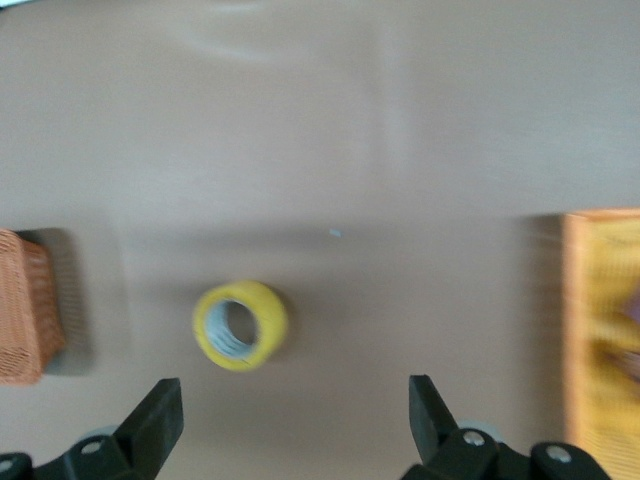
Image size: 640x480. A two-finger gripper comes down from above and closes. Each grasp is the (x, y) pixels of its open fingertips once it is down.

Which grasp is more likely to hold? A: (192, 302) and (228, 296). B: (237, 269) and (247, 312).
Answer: B

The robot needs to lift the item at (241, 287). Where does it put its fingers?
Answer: [[252, 338], [268, 364]]

